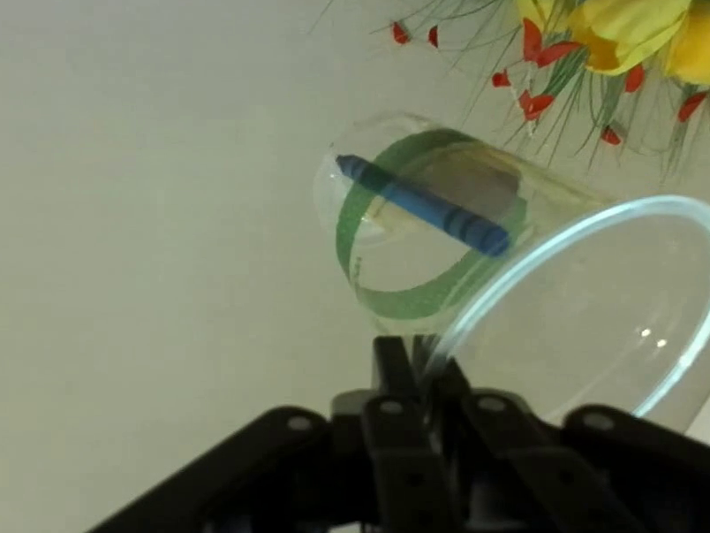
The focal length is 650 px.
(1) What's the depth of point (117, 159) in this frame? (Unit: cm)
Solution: The camera is 50.9 centimeters from point (117, 159).
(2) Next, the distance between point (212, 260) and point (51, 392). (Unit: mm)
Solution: Roughly 201 millimeters.
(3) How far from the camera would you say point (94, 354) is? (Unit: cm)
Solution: That's 57.9 centimeters.
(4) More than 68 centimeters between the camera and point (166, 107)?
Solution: No
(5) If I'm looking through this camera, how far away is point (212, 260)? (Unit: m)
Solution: Roughly 0.569 meters.
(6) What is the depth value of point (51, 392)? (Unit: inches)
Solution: Its depth is about 23.0 inches.
